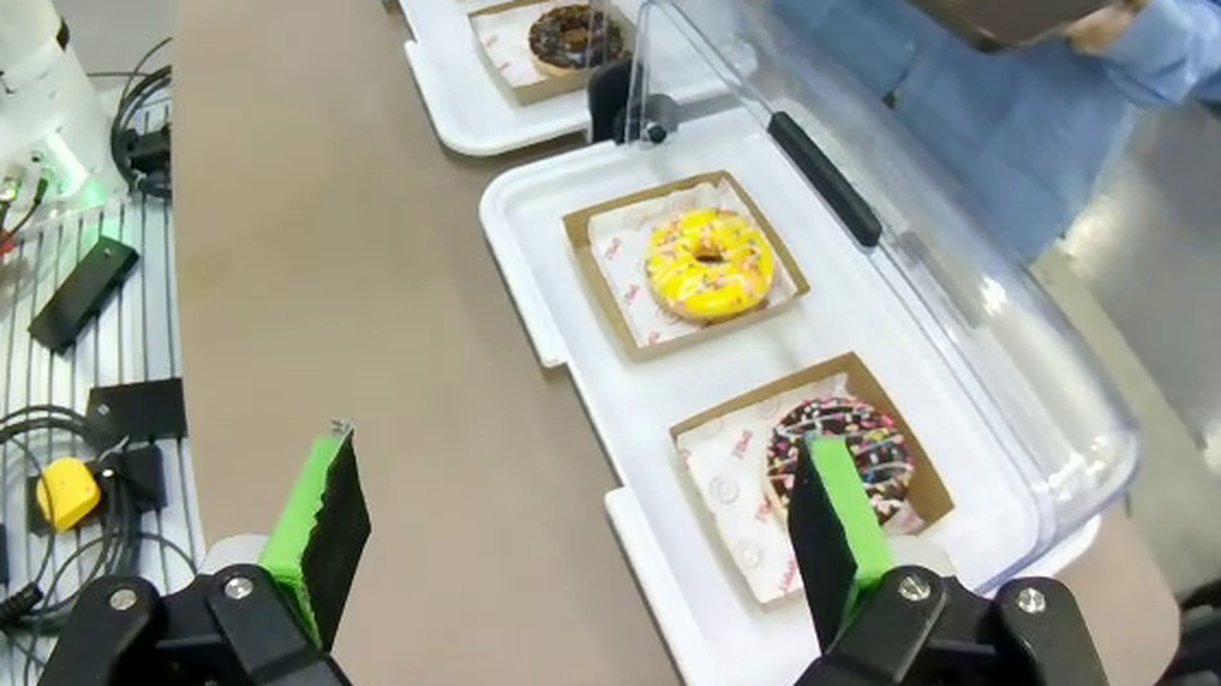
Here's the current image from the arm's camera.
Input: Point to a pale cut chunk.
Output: no pale cut chunk visible
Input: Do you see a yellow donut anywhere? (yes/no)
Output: yes
